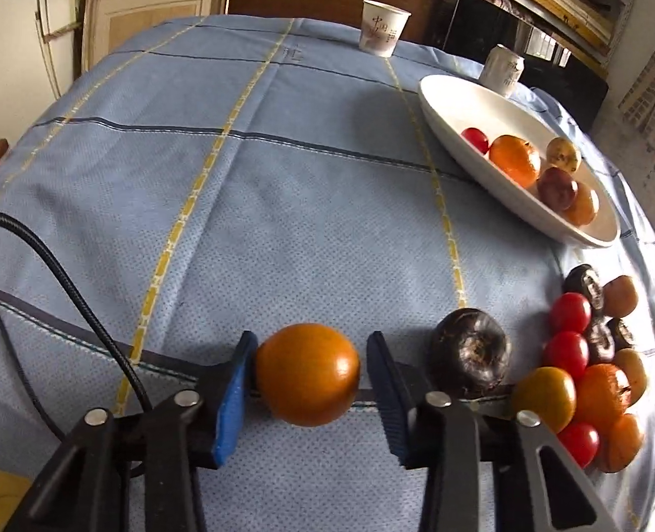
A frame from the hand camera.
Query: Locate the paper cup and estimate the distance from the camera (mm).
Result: (381,28), 350 mm
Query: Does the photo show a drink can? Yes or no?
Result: Yes
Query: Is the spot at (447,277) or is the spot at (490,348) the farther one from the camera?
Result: The spot at (447,277)
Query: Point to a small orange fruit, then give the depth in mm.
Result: (307,374), 93 mm
